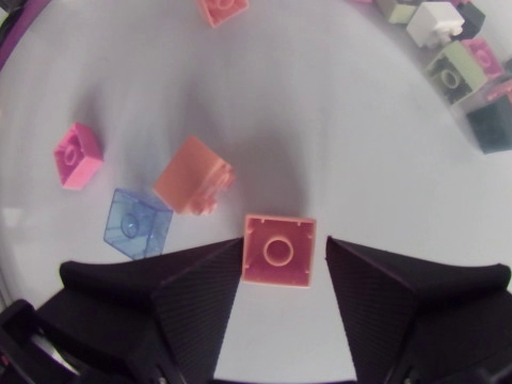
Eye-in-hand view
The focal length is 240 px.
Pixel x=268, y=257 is 0.6 inches above the table.
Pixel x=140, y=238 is 0.9 inches above the table.
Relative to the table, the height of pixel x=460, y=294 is 3.3 inches.
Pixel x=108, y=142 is 0.0 inches above the table.
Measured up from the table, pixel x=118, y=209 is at 0.9 inches.
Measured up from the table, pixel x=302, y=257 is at 0.7 inches.
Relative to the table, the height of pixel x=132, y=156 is 0.0 inches.
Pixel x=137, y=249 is 0.9 inches above the table.
